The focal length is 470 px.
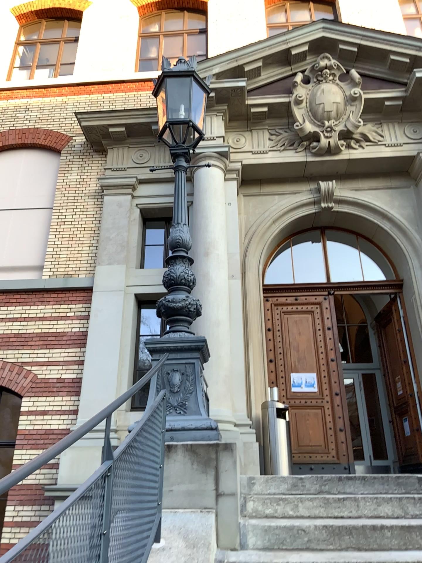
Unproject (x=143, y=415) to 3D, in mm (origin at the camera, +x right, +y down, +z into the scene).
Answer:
(-342, 712, 2377)

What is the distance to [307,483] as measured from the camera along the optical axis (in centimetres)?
338

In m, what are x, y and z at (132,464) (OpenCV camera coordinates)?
(-0.36, 0.87, 2.16)

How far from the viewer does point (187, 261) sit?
3.97m

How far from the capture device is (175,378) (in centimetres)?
341

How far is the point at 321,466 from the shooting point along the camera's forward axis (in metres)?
3.55

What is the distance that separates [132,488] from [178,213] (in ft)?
8.55

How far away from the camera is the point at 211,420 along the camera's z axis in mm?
3205

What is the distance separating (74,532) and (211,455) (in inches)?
64.0

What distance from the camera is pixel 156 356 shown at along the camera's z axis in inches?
139

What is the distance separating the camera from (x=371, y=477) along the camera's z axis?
3334 millimetres

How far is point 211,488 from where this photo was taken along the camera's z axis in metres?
2.85

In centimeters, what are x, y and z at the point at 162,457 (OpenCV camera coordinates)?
(-30, 116, 298)

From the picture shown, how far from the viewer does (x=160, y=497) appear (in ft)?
7.93
